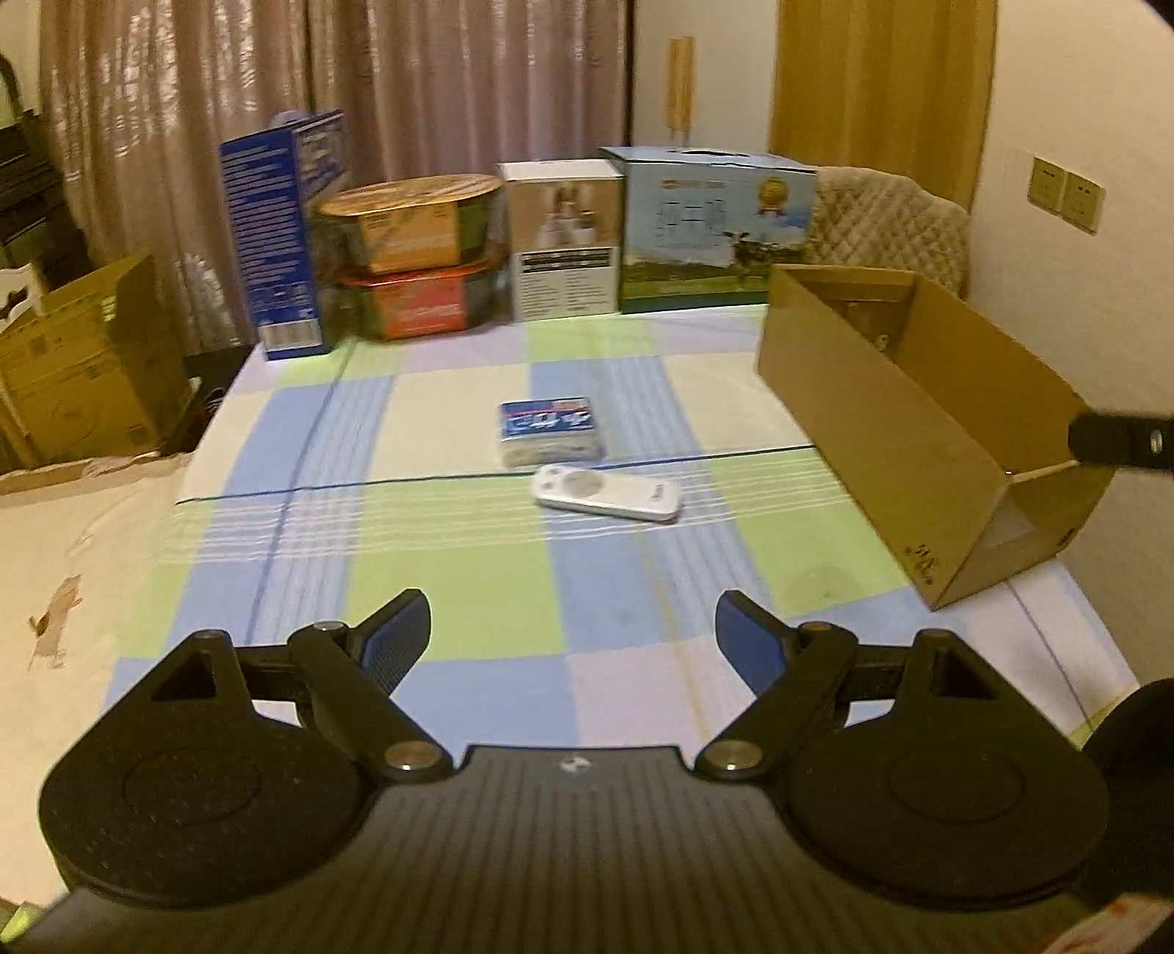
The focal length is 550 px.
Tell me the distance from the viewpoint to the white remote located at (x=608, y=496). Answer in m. approx. 0.415 meters
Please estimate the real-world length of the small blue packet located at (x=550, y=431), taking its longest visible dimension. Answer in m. approx. 0.079 meters
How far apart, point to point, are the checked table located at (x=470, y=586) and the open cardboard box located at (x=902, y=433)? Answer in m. approx. 0.327 meters
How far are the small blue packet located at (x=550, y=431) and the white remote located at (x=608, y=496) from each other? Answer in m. approx. 0.074 meters
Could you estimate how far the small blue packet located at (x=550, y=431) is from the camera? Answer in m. approx. 0.444 meters
